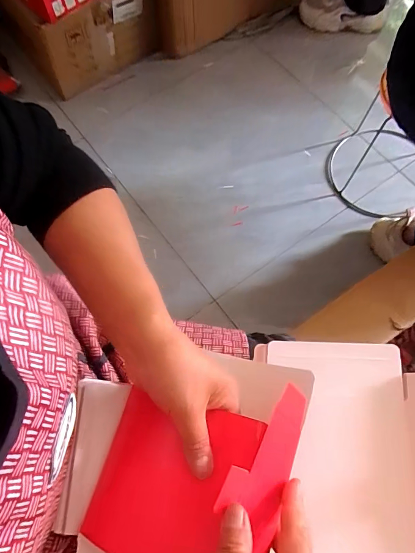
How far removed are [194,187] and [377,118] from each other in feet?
1.709

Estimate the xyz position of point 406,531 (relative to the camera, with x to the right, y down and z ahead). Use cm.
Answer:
(17.0, 22.3, 29.3)

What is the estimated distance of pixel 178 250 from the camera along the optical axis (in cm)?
85.1

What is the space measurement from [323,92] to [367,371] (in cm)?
117.5

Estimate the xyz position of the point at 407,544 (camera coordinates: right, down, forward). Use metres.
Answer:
(0.169, 0.231, 0.288)

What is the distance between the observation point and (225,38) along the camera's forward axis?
1.283 metres

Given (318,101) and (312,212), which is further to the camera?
(318,101)

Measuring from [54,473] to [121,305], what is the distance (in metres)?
0.121

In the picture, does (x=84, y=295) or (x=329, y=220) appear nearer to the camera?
(x=84, y=295)

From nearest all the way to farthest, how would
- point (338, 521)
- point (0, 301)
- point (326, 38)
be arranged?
point (0, 301)
point (338, 521)
point (326, 38)

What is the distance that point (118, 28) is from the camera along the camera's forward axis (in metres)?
1.092

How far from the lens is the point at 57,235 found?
0.289 metres

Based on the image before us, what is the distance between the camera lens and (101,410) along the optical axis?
0.998 feet

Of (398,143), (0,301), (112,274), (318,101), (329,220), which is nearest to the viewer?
(0,301)

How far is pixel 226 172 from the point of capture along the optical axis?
1.004 meters

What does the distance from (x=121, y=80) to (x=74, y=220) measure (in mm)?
1108

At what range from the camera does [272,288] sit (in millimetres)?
854

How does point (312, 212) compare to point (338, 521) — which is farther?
point (312, 212)

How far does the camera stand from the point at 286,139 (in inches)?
41.58

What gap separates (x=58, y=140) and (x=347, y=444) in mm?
386

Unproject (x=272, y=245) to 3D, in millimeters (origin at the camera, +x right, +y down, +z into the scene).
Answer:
(156, -67, 903)

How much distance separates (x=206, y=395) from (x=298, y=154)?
919 mm

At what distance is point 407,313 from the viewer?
1.999 ft
